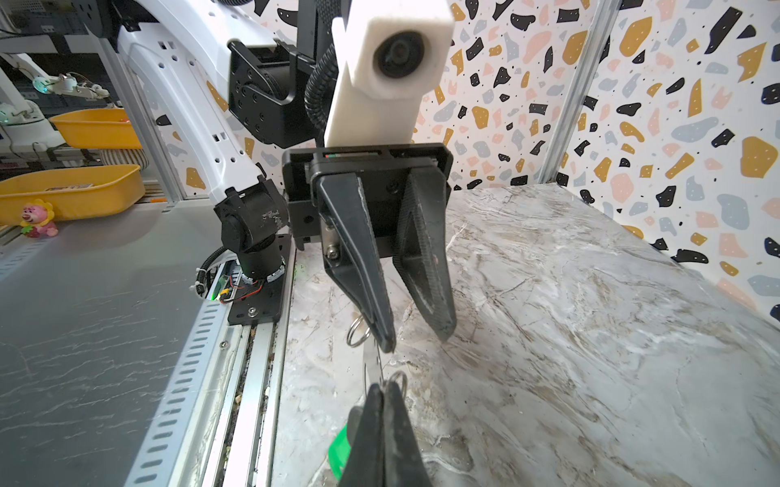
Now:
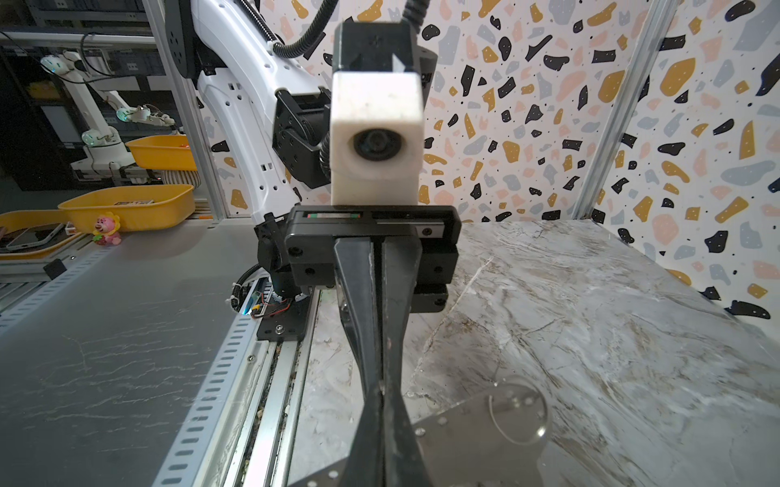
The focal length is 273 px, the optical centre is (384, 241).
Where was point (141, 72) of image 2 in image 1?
[58, 32]
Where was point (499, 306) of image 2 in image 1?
[474, 271]
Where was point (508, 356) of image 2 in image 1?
[485, 317]
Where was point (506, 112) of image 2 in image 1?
[474, 75]
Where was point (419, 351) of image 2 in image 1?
[399, 320]
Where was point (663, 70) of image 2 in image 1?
[623, 29]
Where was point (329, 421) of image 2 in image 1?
[312, 398]
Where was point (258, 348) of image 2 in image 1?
[231, 333]
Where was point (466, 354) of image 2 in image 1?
hidden
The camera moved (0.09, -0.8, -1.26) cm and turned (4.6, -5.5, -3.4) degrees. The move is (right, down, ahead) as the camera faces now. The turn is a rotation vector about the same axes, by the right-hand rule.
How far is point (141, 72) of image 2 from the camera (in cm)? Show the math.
Same point in image 1: (58, 32)
Lens distortion: small, but non-square pixels can throw off triangulation
Depth ≈ 64.6 cm
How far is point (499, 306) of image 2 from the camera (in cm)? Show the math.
Same point in image 1: (474, 271)
Lens distortion: small
With the camera's turn undone = (474, 271) rotated by (-4.6, 5.5, 3.4) degrees = (503, 301)
Disparity in y = 301 − 306 = -5 px, too small to triangulate
Depth ≈ 47.6 cm
